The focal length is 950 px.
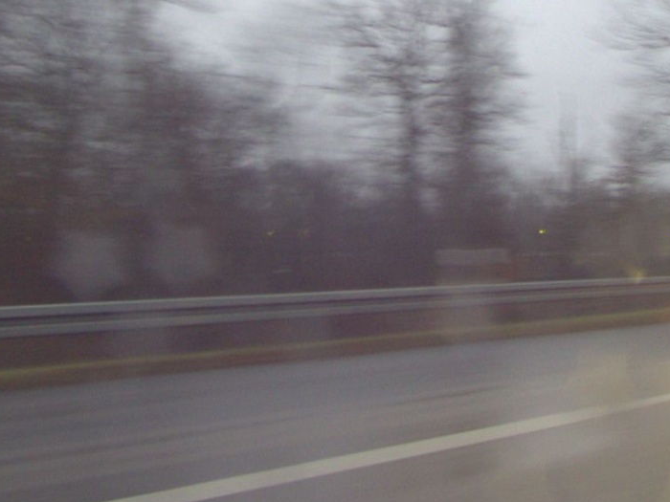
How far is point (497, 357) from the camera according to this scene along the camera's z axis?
11.5m

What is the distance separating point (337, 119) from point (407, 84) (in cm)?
1191

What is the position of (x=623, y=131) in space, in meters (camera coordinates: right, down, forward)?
(13.60, -5.42, 44.43)

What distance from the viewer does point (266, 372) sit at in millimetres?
10047

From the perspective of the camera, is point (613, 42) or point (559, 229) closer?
point (613, 42)

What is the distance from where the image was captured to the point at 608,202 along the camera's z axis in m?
51.1

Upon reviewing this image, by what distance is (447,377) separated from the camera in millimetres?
9714

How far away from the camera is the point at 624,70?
4324 centimetres

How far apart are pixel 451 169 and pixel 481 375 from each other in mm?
27664

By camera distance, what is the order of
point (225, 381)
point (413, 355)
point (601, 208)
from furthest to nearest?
point (601, 208) → point (413, 355) → point (225, 381)

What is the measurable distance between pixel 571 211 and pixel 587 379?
42664 mm

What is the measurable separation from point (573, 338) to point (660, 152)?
33397 millimetres

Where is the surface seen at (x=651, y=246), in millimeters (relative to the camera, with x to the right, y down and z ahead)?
(16462, -227, 49108)

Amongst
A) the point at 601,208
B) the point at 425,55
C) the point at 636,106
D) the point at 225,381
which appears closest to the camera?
the point at 225,381

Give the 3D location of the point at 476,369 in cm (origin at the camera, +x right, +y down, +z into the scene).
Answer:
(155, 124, 1035)

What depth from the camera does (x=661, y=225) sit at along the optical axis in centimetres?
5908

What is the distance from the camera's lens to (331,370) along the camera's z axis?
10.3m

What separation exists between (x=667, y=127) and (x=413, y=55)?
1966 centimetres

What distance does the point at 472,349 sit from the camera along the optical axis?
1213 cm

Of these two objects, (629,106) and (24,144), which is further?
(629,106)

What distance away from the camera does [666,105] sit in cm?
4415

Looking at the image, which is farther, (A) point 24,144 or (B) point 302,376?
(A) point 24,144

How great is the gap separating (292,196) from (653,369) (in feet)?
89.8
